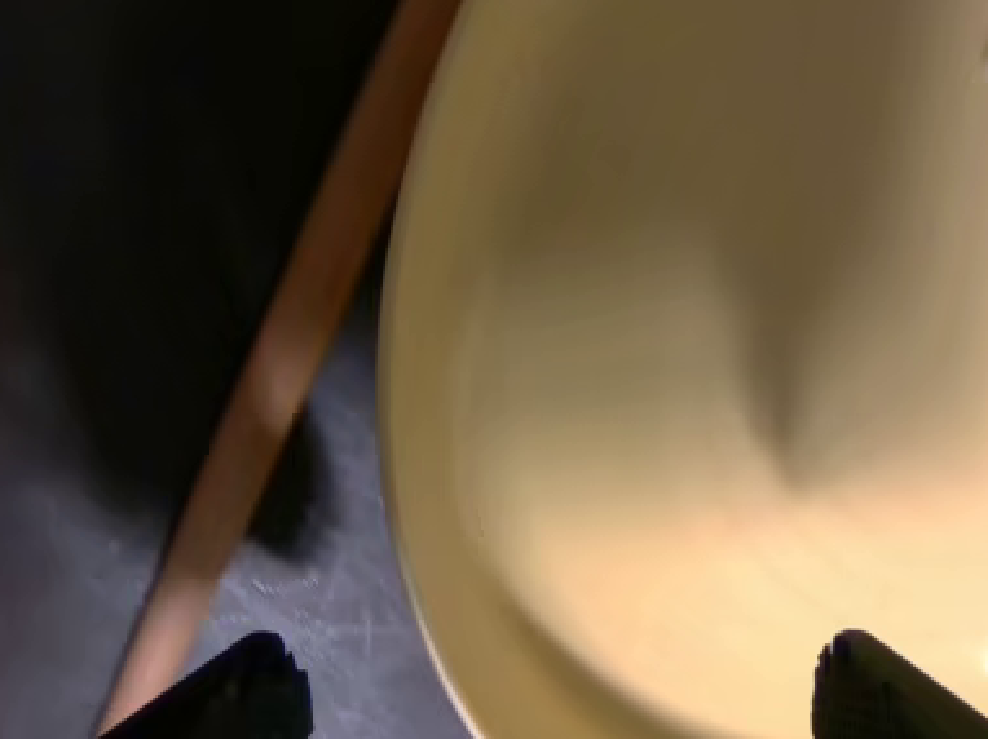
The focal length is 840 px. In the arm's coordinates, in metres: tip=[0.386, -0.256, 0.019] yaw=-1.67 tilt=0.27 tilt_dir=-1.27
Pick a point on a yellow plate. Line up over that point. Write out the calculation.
Yellow plate: at (878, 280)
Where the gripper would land: (516, 619)
Gap right in the image ≈ 0.048 m
Gap up in the image ≈ 0.041 m
Image right, in the arm's axes = (cos(yaw), sin(yaw)) = (cos(-1.67), sin(-1.67)) = (-0.099, -0.995)
Image up, in the arm's axes = (-sin(yaw), cos(yaw)) = (0.995, -0.099)
Move = gap right × image right + gap up × image up = 0.048 × (-0.099, -0.995) + 0.041 × (0.995, -0.099) = (0.036, -0.052) m
Target = tip + move = (0.386, -0.256) + (0.036, -0.052) = (0.422, -0.308) m
Length of the move = √(0.036² + (-0.052)²) = 0.063 m
Lined up before moving (within 0.02 m)? 0.063 ≥ 0.02, so no
